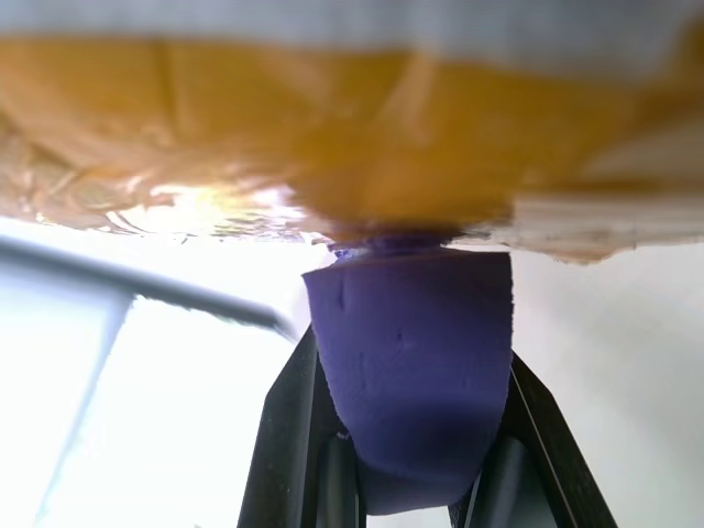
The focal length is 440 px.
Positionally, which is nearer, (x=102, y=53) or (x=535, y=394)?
(x=102, y=53)

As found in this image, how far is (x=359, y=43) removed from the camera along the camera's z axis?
0.04 metres

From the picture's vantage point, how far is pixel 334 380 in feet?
0.20

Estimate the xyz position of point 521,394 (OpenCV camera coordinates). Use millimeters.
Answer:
(26, 20, 67)

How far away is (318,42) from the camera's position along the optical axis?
1.46 inches

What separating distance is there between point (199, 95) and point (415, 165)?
0.02m

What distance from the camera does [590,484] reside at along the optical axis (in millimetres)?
58

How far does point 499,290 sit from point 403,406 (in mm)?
21

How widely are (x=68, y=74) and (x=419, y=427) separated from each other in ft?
0.19

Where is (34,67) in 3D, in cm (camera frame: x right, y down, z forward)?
(-3.0, -1.9, 4.0)

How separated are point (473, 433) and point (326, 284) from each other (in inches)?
1.18

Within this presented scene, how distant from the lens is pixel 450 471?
0.06 m

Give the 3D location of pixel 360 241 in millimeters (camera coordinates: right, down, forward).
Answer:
(1, -4, 68)

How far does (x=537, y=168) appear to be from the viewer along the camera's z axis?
5.1 centimetres

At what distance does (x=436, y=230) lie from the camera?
0.209 ft

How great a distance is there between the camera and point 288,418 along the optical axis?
0.06 meters

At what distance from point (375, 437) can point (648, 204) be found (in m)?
0.05

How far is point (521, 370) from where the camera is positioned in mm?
73

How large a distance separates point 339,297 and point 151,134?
3.0cm

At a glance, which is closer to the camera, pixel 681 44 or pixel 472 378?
pixel 681 44

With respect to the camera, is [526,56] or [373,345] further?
[373,345]
